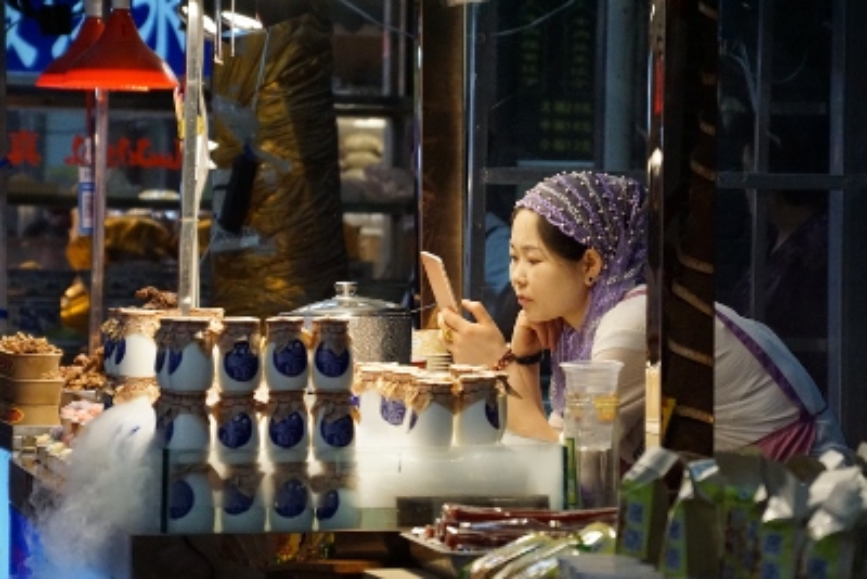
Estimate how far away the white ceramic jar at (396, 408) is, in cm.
650.0
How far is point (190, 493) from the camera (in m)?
6.314
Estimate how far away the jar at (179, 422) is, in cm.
640.0
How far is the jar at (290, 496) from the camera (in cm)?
635.0
